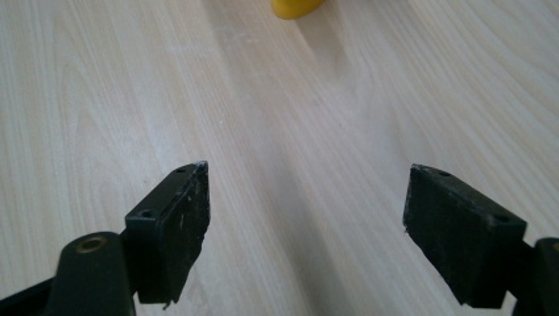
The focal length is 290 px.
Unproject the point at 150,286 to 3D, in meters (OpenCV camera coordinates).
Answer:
(-0.031, 0.031, 0.069)

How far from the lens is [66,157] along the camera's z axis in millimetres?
184

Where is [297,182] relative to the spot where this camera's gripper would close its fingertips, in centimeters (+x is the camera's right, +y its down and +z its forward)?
(0.2, 0.9, 6.4)

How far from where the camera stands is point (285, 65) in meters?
0.199

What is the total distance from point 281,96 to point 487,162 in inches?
5.39

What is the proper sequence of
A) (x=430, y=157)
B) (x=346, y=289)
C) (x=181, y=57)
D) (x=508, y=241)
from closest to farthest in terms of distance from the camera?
(x=508, y=241)
(x=346, y=289)
(x=430, y=157)
(x=181, y=57)

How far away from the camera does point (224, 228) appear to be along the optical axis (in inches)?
6.68

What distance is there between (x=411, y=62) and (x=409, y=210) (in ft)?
0.458

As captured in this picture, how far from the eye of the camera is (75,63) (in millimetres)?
204

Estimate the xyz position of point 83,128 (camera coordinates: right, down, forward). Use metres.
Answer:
(-0.130, -0.020, 0.189)

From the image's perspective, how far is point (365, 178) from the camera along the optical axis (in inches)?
6.94

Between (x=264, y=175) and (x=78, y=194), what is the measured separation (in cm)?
11.6

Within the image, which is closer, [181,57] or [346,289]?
[346,289]

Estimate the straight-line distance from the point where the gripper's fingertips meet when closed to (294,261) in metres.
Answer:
0.074

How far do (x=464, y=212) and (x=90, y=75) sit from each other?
0.233 metres

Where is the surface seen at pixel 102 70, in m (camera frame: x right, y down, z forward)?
(-0.125, -0.062, 0.202)

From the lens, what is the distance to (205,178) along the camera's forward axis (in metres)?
0.097

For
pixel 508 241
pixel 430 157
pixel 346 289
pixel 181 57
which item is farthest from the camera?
pixel 181 57

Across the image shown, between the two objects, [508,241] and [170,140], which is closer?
[508,241]

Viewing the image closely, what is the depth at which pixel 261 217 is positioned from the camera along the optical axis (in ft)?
0.561

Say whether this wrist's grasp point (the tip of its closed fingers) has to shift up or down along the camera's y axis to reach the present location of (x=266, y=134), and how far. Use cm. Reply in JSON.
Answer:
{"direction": "up", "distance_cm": 2.1}

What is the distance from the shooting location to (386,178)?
6.94 inches

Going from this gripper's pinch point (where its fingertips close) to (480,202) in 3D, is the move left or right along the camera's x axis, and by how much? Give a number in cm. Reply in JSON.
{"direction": "right", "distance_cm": 4.2}

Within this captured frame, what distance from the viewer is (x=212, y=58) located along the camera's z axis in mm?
202

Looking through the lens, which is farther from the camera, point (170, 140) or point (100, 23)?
point (100, 23)

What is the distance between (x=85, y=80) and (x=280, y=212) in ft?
0.540
